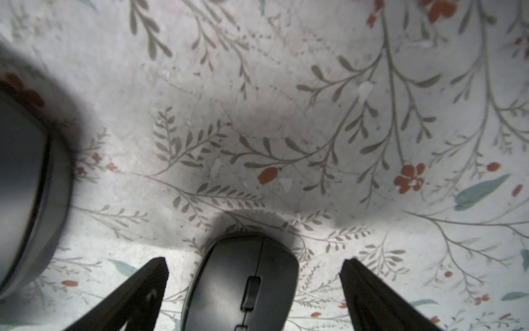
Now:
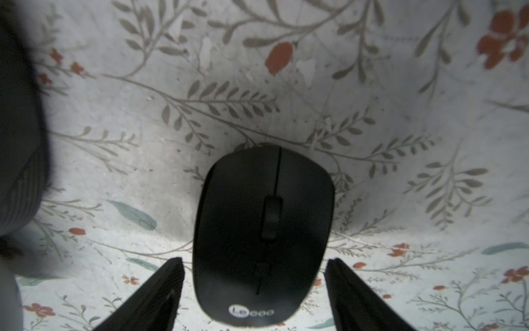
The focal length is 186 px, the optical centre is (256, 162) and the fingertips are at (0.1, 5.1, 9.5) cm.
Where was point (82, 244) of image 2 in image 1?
[71, 294]
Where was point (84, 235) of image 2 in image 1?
[76, 286]
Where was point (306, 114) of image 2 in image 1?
[283, 209]
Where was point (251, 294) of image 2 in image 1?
out of view
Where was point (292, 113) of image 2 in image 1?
[273, 208]
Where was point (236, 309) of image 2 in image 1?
out of view
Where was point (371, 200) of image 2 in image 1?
[327, 267]
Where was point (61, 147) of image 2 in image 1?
[78, 217]
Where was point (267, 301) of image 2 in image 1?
out of view
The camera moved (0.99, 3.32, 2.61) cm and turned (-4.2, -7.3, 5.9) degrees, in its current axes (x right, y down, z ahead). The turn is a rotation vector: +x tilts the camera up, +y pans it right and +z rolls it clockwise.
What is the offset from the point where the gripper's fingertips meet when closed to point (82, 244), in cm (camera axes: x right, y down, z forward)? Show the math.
In image 1: (71, 294)
Lens distortion: small
With the camera's turn undone = (71, 294) rotated by (4.2, 7.3, -5.9) degrees = (131, 277)
Parallax in x = 131 - 82 = 49 px
Pixels from centre = 131 - 256 = -125 px
Depth = (focal length * move right - pixels from centre * move ahead) / parallax = (186 * 0.99 - (-125) * 2.61) / 49 = (184.14 - (-326.25)) / 49 = 510.39 / 49 = 10.4 cm
Right of the camera ~ -9.7 cm
Down from the camera ~ 4.3 cm
From the fingertips = (right, down, depth) - fingertips = (-9.7, 4.3, 10.4) - (0.1, 5.1, 9.5) = (-9.8, -0.8, 0.9) cm
Between the fingers? no
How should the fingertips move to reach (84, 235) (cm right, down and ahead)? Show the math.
In image 1: (76, 286)
Lens distortion: small
With the camera's turn undone = (76, 286) rotated by (4.2, 7.3, -5.9) degrees = (134, 270)
Parallax in x = 134 - 84 = 50 px
Pixels from centre = 134 - 256 = -122 px
Depth = (focal length * move right - pixels from centre * move ahead) / parallax = (186 * 0.99 - (-122) * 2.61) / 50 = (184.14 - (-318.42)) / 50 = 502.56 / 50 = 10.1 cm
Right of the camera ~ -9.4 cm
Down from the camera ~ 3.7 cm
From the fingertips = (right, down, depth) - fingertips = (-9.4, 3.7, 10.1) - (0.1, 5.1, 9.5) = (-9.5, -1.4, 0.6) cm
Between the fingers? no
